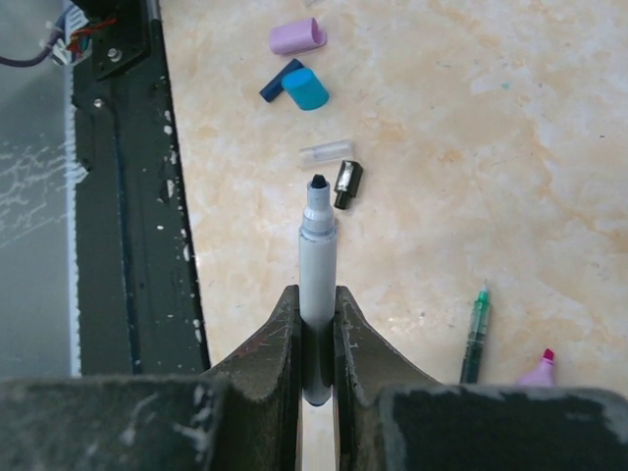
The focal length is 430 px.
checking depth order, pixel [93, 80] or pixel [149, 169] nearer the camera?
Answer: Pretty sure it's pixel [149, 169].
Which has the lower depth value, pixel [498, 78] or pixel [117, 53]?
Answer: Pixel [498, 78] is in front.
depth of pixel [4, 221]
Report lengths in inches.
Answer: About 17.7 in.
